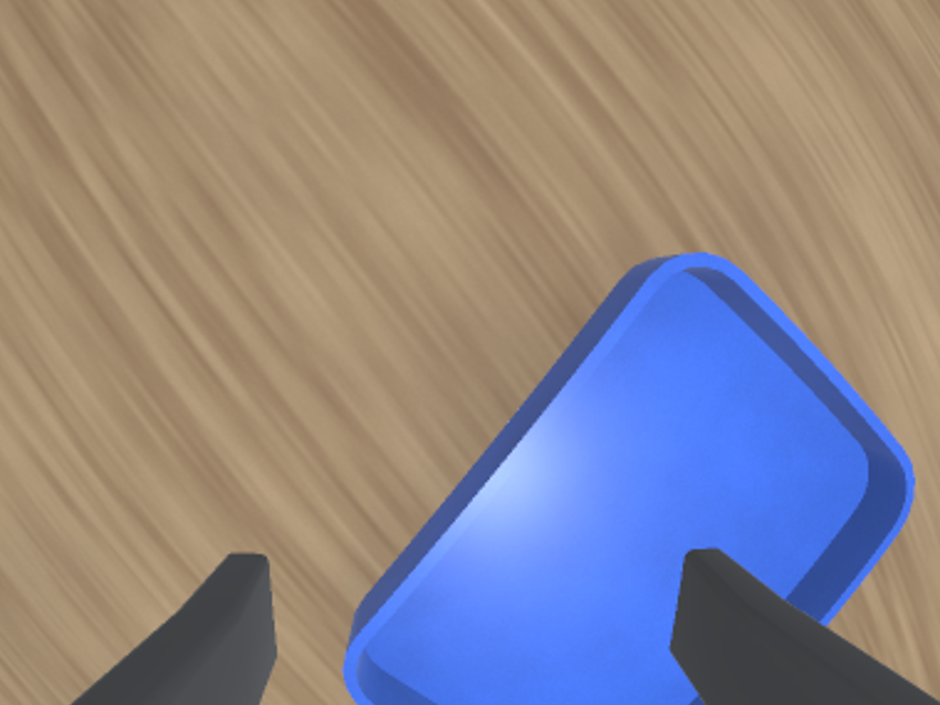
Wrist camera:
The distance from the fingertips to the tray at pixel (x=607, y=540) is 6.2 centimeters.
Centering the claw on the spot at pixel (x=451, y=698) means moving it 0.1 centimeters left and 5.3 centimeters down.
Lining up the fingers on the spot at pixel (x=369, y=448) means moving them 2.1 centimeters left and 1.3 centimeters up.
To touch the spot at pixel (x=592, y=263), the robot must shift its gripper 2.9 centimeters right, 5.6 centimeters up and 5.4 centimeters forward.
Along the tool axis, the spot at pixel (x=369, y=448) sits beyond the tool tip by 5.4 centimeters.
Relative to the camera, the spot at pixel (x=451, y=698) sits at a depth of 16.0 centimeters.
